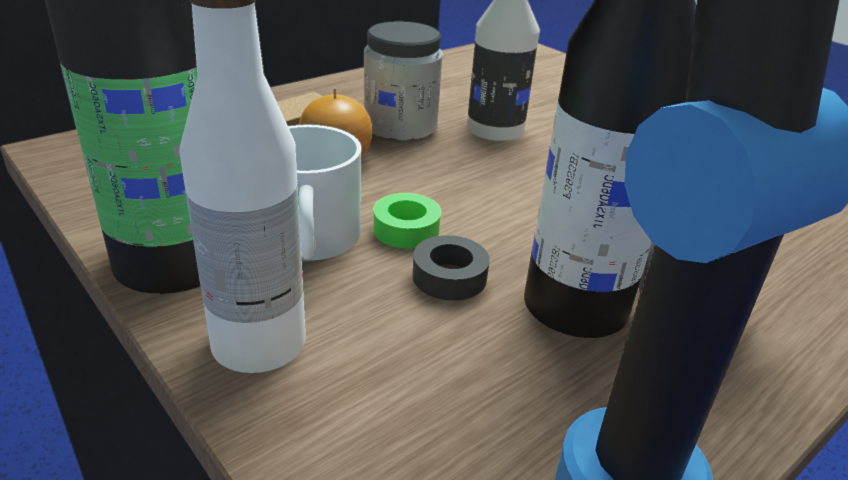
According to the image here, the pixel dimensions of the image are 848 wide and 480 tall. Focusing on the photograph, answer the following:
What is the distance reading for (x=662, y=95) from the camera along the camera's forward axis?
0.362 m

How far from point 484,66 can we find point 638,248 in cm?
31.8

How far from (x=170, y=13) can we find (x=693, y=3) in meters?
0.286

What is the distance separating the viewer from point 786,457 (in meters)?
0.381

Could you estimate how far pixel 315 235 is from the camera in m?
0.501

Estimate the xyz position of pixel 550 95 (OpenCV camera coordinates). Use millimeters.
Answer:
(155, -177, 828)

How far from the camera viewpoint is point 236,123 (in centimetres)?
33.1

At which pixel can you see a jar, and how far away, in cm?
[402,80], 65.1 cm

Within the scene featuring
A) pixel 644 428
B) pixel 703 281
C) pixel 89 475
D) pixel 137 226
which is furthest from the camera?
pixel 89 475

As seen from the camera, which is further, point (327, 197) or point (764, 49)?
point (327, 197)

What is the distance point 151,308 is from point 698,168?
36.7 centimetres

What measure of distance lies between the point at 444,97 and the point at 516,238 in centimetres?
30.4

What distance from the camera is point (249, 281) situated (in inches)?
14.74

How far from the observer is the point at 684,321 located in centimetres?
26.1

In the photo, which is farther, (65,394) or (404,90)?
(65,394)

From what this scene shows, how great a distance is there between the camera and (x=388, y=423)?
1.265ft

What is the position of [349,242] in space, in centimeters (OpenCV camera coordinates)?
(-5.8, 0.2, 52.5)

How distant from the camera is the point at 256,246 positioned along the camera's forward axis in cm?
36.3
